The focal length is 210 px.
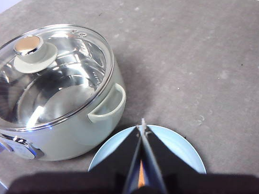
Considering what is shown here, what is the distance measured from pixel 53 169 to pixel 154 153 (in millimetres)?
373

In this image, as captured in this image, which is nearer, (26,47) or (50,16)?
(26,47)

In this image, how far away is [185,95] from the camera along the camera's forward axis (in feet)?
1.535

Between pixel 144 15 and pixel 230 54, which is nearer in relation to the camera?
pixel 230 54

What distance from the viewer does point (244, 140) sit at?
39.0cm

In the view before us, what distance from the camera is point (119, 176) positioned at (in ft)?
0.208

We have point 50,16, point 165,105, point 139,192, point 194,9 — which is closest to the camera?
point 139,192

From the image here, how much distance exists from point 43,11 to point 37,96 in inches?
16.50

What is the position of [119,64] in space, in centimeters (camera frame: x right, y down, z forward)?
(-2.6, -8.3, 55.0)

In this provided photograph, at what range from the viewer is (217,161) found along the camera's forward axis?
37.8 cm

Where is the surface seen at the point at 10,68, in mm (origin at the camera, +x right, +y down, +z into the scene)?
(-228, -56, 425)

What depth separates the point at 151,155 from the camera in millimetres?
92

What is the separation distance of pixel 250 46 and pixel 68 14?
567mm

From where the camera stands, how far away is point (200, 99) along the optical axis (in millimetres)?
456

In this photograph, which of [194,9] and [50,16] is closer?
[194,9]

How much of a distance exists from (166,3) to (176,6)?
0.036 m

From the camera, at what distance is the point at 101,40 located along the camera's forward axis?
15.60 inches

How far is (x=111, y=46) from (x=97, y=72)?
162mm

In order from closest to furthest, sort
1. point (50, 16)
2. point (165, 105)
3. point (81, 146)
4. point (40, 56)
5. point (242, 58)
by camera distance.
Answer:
point (40, 56) → point (81, 146) → point (165, 105) → point (242, 58) → point (50, 16)

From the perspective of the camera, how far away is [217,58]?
0.517 meters

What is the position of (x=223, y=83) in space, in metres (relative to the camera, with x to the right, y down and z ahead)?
(0.211, -0.030, 0.470)

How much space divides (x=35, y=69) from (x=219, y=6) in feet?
1.870

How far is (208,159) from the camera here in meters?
0.383
